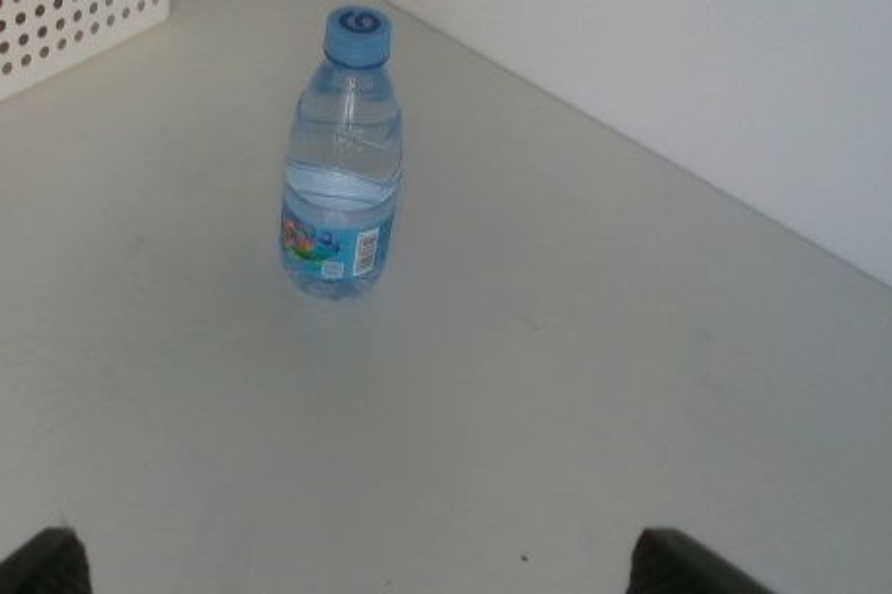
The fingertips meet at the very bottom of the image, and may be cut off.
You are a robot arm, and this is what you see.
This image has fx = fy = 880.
To bring the tool in line with the blue cap seen at 365,28, nudge it right.
Distance from the claw tips to the bottle seen at 344,155 is estimated at 0.351 metres.
In the tool frame, the up-or-down offset from the tool line to the blue cap seen at 365,28 is 0.069 metres up.
